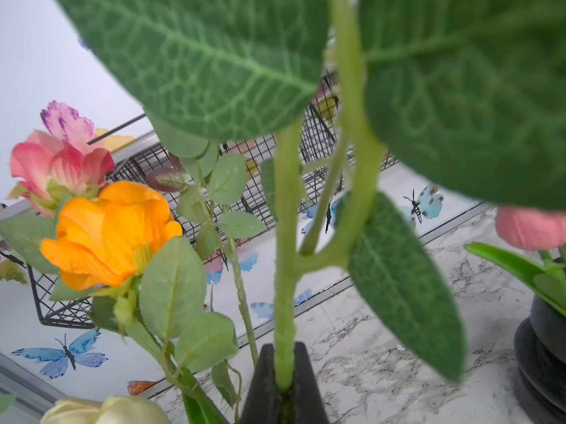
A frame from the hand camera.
### Estimate depth: the orange fabric rose near (x=110, y=234). [cm]
14 cm

### Find the depth of the spot at (x=22, y=297). [cm]
38 cm

### Say whether the spot at (x=88, y=88) sits closer to the lens than the spot at (x=329, y=293) does. True or false?
True

### If you measured from the camera, how much farther would the spot at (x=339, y=342) be than the spot at (x=509, y=404)? [cm]
13 cm

### The spot at (x=43, y=178) and the spot at (x=403, y=396): which is further from the camera?
The spot at (x=403, y=396)

### The spot at (x=329, y=293) from the orange fabric rose near (x=110, y=234), distance? [cm]
45 cm

### What's the length of the vector from the spot at (x=339, y=342) to the spot at (x=43, y=178)? [cm]
44 cm

